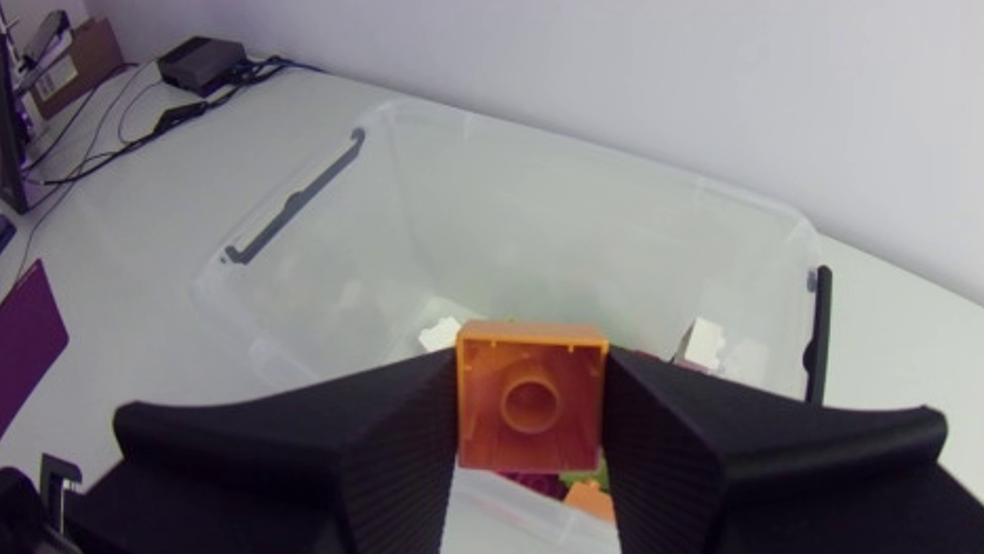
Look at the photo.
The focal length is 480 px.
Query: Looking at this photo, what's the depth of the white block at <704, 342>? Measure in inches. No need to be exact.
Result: roughly 11 inches
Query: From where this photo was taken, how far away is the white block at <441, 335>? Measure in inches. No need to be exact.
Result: roughly 13 inches
